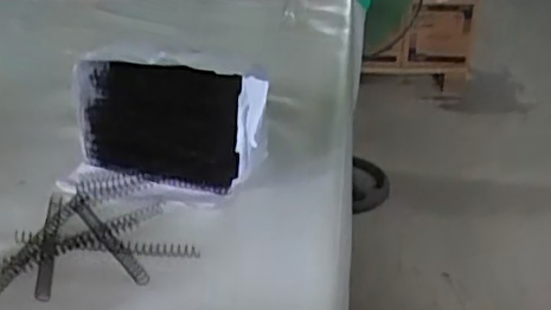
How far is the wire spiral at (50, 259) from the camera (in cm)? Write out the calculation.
Endpoints: (55, 192), (41, 301)
Physical size ≈ 10.0 cm
Apparent size = √((55 - 41)² + (301 - 192)²) = 110 px
Focal length ≈ 680 px
Depth = focal length × physical size / apparent size = 680 × 10.0 / 110 = 61.8 cm
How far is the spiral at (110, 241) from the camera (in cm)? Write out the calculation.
Endpoints: (75, 202), (147, 283)
Physical size ≈ 10.1 cm
Apparent size = √((147 - 75)² + (283 - 202)²) = 108 px
Depth = focal length × physical size / apparent size = 680 × 10.1 / 108 = 63.6 cm
